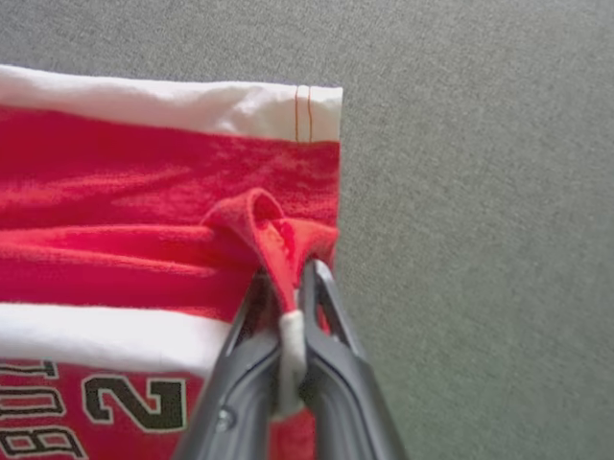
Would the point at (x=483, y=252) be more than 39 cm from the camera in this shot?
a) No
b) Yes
a)
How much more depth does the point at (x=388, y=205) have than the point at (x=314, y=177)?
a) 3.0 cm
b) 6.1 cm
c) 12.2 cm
a)
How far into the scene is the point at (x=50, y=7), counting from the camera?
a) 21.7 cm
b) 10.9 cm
a)
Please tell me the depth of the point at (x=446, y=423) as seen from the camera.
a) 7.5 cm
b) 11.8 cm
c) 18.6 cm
c)
